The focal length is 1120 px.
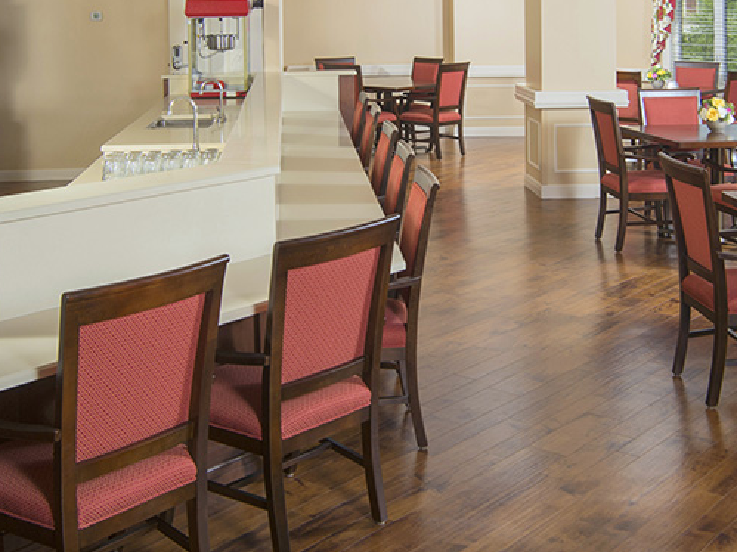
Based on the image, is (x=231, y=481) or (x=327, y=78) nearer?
(x=231, y=481)

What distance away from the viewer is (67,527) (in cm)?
256

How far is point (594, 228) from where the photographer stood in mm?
7821

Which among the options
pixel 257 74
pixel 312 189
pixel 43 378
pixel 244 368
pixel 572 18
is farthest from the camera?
pixel 257 74

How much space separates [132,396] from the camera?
2.62 meters

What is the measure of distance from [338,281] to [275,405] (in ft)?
1.21

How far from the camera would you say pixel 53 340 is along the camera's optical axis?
9.73 feet

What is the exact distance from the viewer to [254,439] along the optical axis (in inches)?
120

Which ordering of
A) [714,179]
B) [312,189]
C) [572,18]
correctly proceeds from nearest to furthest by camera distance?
[312,189] → [714,179] → [572,18]

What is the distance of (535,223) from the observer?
7.99m

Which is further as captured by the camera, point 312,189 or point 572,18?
point 572,18

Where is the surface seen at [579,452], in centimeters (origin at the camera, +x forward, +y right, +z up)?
(383, 72, -60)

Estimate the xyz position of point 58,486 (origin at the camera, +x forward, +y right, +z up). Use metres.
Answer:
(2.54, -0.68, -0.46)

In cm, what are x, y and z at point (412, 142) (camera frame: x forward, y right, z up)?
(1134, 45, 137)

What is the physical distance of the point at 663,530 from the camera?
3237 millimetres

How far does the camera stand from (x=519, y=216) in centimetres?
830

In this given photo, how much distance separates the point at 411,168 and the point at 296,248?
1.32 metres

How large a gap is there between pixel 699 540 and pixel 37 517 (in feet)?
5.84

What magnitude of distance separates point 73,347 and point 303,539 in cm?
114

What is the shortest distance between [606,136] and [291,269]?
4.58 meters

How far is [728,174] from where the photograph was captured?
7.92 m

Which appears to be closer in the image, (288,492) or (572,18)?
(288,492)

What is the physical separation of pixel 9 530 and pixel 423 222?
5.43 feet
